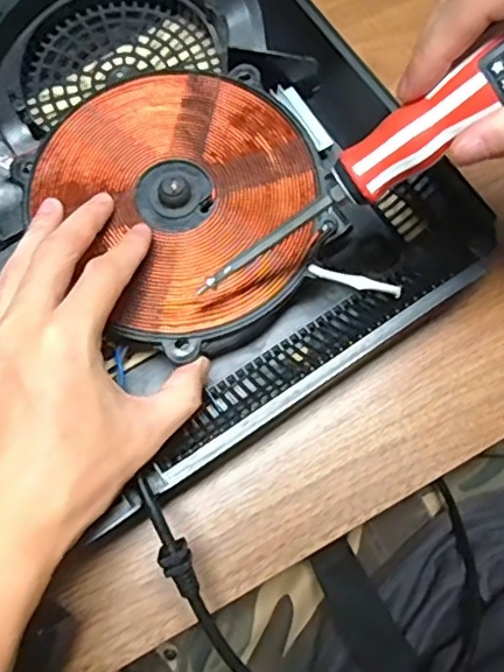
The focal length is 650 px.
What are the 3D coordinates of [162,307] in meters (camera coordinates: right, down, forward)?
(-0.045, -0.015, 0.326)

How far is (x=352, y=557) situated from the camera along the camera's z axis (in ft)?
1.57

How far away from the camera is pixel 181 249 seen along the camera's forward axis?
0.34 meters

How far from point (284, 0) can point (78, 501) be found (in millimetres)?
305

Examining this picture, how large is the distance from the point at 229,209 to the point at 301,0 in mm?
140

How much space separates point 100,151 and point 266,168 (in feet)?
0.30

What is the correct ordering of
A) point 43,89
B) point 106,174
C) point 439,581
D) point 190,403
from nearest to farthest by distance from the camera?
1. point 190,403
2. point 106,174
3. point 43,89
4. point 439,581

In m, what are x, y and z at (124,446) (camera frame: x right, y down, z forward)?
(-0.054, 0.046, 0.279)

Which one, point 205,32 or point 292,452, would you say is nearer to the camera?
point 292,452

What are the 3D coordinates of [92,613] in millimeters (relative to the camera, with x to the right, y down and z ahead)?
(-84, 145, 350)

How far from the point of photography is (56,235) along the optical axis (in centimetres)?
29.6

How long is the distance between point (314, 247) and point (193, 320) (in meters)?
0.07

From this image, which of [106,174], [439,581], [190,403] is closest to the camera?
[190,403]

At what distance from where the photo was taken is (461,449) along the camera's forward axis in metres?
0.37

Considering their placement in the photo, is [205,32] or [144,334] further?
[205,32]

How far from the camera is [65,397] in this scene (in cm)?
26.3

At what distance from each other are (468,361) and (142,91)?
24.4cm

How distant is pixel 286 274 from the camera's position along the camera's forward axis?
33.7 cm

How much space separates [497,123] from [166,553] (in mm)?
233

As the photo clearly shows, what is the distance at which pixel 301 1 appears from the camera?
1.231 feet

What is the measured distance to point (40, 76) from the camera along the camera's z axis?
40.2 cm

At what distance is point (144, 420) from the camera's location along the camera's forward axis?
288mm

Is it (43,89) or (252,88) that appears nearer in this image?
(252,88)
